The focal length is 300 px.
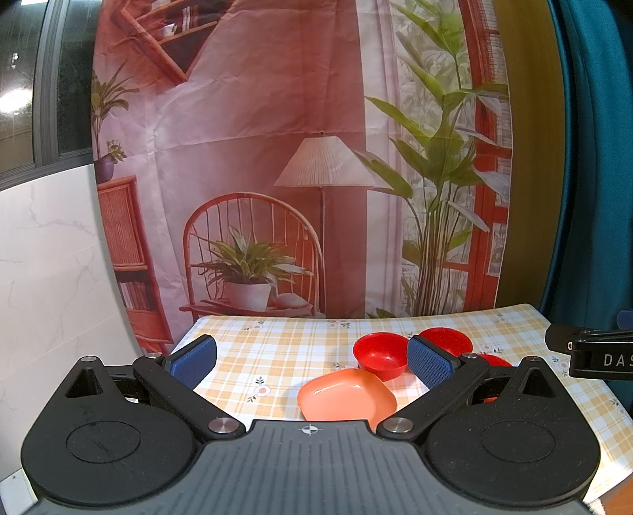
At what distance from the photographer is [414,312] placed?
80.0 cm

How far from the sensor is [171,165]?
72.8 cm

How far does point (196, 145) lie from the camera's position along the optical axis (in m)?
0.701

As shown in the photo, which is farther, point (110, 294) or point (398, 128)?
point (110, 294)

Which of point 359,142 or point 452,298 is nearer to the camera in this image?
point 359,142

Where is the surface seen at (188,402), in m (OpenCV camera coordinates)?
(-0.033, 0.036, 0.069)

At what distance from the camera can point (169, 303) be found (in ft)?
2.960

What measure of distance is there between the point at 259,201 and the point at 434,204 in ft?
1.454

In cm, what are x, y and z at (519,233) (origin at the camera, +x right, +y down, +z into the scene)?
(60.4, -10.1, 69.3)

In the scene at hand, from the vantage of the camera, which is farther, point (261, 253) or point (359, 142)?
point (261, 253)

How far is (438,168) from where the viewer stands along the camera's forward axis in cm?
64.6

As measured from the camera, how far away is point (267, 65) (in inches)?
23.68

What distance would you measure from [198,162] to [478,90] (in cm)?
75.3

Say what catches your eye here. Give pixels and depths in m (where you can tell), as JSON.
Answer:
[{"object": "orange squarish plate", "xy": [346, 396], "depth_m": 0.485}, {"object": "printed backdrop", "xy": [276, 158], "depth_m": 0.690}, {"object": "white marble-look wall", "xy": [51, 257]}]

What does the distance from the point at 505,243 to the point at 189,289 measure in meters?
0.941

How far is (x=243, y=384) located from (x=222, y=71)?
741 mm

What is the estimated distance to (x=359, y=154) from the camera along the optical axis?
66.2 centimetres

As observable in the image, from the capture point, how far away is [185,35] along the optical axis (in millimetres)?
575
